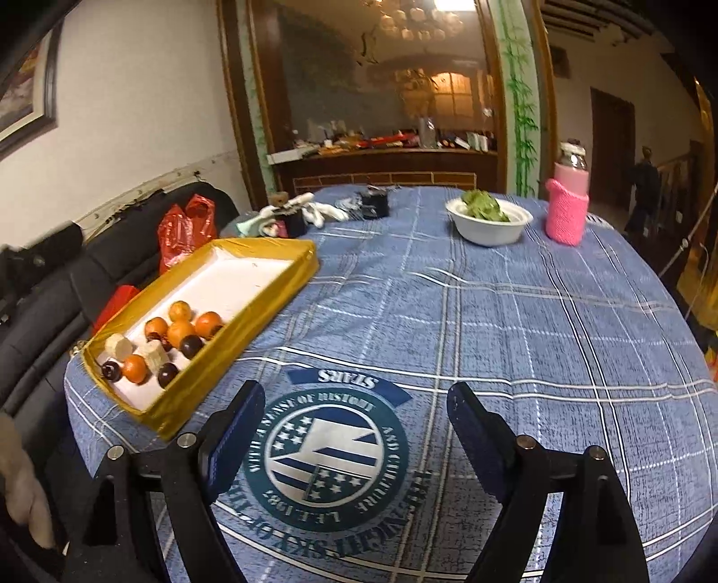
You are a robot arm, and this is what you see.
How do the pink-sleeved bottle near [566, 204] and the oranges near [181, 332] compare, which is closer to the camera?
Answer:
The oranges.
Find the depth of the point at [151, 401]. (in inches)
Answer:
8.6 inches.
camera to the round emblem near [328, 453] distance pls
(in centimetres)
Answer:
17.6 centimetres.
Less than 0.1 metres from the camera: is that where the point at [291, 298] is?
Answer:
No.
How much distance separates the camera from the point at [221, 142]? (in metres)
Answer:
1.498 metres.
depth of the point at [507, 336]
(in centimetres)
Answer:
24.3 centimetres.
